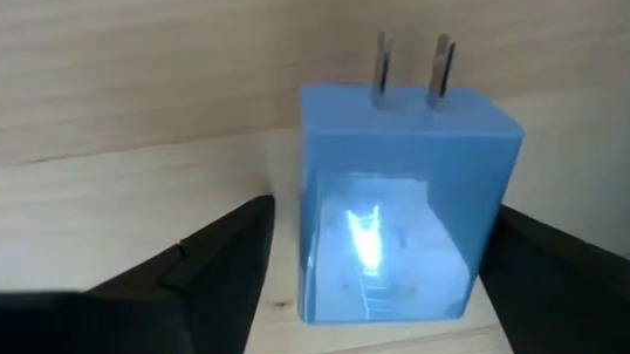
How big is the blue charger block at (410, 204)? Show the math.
Physical span ≈ 5.8 cm
Endpoints: (409, 320), (413, 87)
Apparent span = sqrt((413 - 409)^2 + (320 - 87)^2) = 233 px
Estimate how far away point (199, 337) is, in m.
0.063
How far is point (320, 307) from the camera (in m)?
0.091
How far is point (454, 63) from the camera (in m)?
0.095
